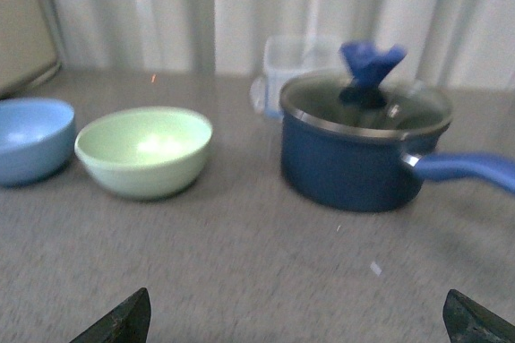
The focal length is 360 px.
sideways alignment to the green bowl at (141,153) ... 0.149 metres to the left
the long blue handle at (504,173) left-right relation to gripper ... Right
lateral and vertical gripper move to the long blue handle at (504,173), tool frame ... 0.158 metres to the right, 0.024 metres down
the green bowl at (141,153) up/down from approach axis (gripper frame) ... 0.073 metres down
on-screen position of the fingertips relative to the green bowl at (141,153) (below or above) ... Below
